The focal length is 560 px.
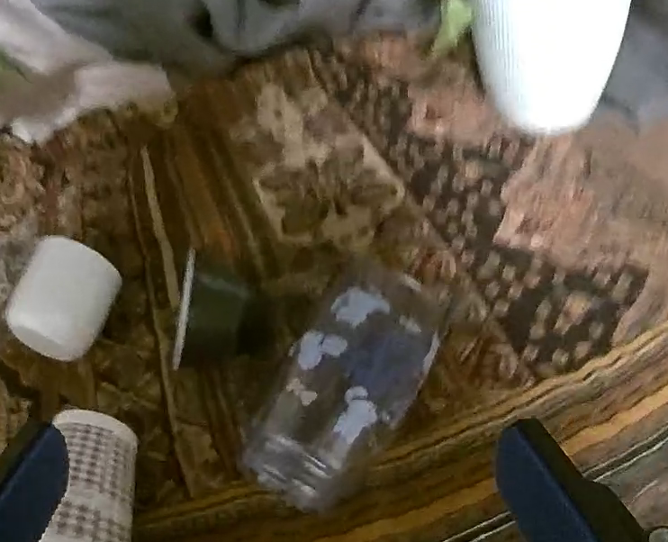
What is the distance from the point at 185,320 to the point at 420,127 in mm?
276

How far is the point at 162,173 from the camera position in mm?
469

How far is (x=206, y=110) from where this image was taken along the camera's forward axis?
518 millimetres

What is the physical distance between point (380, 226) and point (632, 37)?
285 millimetres

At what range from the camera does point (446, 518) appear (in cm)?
26.3

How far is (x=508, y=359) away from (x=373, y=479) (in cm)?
10.7

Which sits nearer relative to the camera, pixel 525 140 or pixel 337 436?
pixel 337 436

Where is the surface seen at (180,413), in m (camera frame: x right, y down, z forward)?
(-0.092, 0.087, 0.320)

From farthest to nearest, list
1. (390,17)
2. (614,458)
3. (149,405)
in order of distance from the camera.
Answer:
(390,17)
(149,405)
(614,458)

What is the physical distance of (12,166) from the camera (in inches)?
19.83

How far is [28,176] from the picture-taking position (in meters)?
0.50

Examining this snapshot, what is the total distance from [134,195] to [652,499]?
448mm

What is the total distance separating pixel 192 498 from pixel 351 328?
0.440ft

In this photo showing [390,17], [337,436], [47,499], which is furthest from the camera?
[390,17]

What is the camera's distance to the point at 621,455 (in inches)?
10.55

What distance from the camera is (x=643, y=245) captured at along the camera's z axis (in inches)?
13.95

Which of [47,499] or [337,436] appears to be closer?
[47,499]

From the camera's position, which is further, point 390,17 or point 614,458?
point 390,17

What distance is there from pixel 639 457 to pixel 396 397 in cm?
15.0

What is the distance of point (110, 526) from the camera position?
233 millimetres

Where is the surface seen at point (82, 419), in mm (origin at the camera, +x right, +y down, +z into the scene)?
(-133, 80, 267)

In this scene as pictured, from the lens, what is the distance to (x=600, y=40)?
36.2cm

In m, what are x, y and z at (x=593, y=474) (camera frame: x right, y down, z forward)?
(0.143, 0.109, 0.263)
